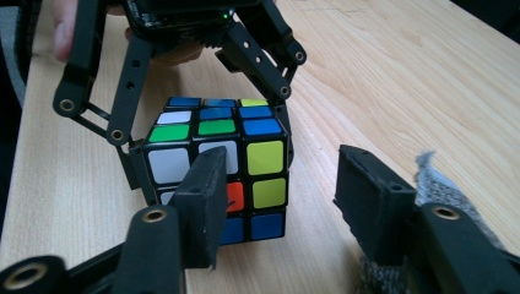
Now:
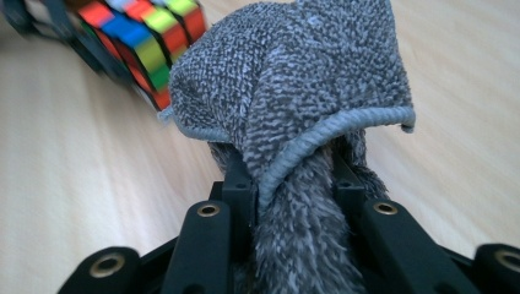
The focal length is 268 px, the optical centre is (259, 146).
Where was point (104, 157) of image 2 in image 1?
hidden
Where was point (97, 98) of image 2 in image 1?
hidden
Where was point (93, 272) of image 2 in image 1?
on the gripper
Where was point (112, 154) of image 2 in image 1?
hidden
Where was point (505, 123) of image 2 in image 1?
out of view
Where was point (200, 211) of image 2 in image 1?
on the gripper
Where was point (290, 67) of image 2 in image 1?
out of view
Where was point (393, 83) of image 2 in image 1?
out of view
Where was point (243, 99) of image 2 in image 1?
out of view
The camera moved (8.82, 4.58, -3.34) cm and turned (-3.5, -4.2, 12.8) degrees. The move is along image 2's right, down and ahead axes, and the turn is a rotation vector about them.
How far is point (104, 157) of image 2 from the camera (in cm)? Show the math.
Same point in image 1: hidden, so can't triangulate
Estimated depth ≈ 18.5 cm
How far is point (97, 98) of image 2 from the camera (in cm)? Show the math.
Same point in image 1: hidden, so can't triangulate
Estimated depth ≈ 21.9 cm
